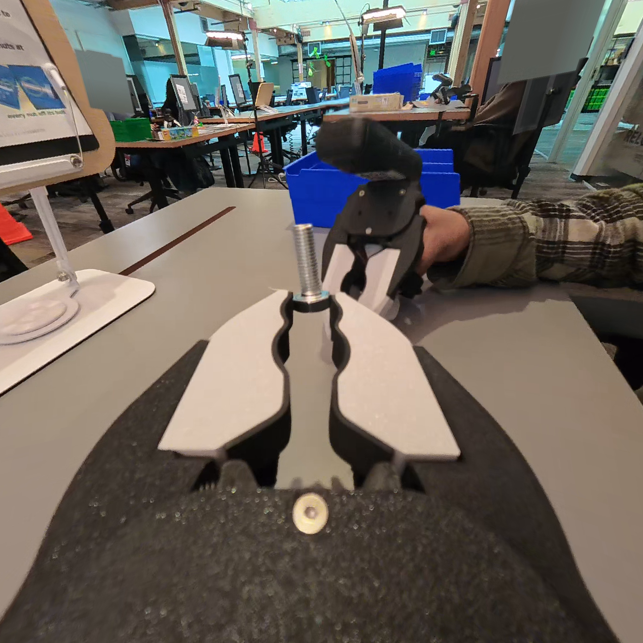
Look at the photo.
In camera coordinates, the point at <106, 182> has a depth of 417.9 centimeters.
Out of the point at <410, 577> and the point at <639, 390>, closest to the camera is the point at <410, 577>.
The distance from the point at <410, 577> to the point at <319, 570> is 1.4 centimeters.
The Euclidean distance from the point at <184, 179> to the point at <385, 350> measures 325.3 centimeters.
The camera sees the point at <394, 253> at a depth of 24.6 centimeters.
